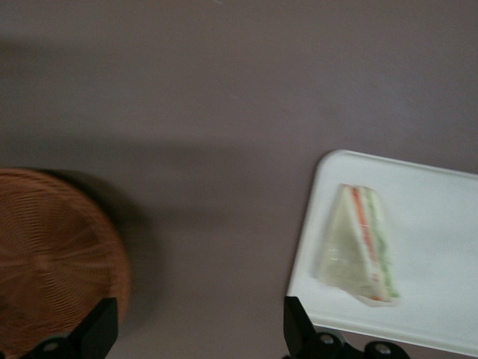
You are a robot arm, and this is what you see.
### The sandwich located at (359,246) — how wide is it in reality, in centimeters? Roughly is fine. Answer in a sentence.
The real width of the sandwich located at (359,246) is roughly 10 cm.

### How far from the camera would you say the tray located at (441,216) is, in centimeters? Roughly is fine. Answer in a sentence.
The distance from the camera to the tray located at (441,216) is 40 cm.

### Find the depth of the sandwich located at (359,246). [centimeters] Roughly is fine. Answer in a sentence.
Along the camera's viewing axis, the sandwich located at (359,246) is 42 cm out.

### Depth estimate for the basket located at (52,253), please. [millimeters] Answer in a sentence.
The z-distance from the camera to the basket located at (52,253) is 431 mm.

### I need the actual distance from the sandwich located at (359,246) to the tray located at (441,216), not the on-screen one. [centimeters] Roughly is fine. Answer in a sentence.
Measured point to point, the sandwich located at (359,246) and the tray located at (441,216) are 12 cm apart.

